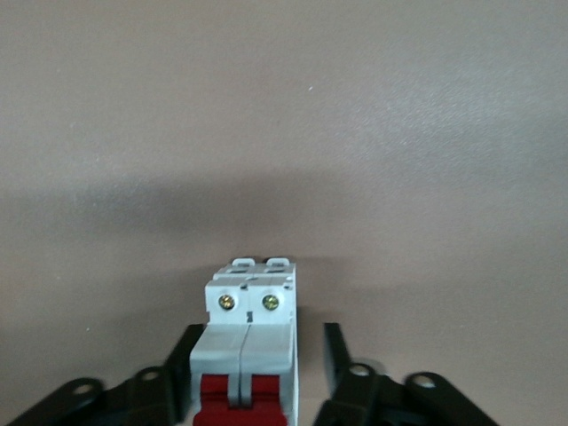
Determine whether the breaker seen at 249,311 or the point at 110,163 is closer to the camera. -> breaker seen at 249,311
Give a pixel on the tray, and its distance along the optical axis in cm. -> no tray in this image
